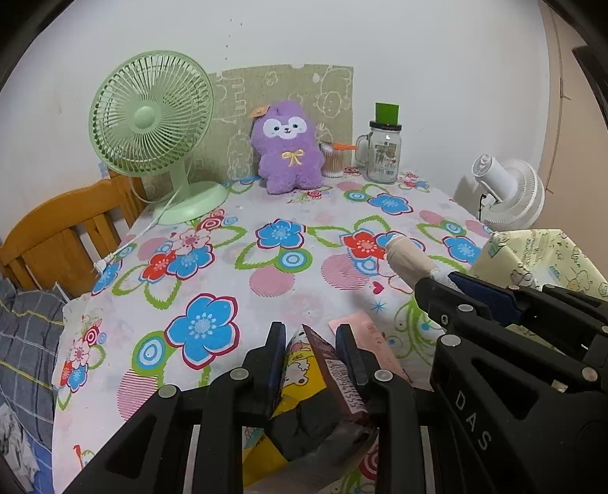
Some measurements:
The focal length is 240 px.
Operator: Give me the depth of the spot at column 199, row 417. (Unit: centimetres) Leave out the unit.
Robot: 5.8
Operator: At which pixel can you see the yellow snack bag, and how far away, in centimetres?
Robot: column 306, row 389, 6.6 cm
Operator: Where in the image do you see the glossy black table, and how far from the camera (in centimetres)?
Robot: no glossy black table in view
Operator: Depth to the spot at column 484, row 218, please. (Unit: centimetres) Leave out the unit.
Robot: 63.4
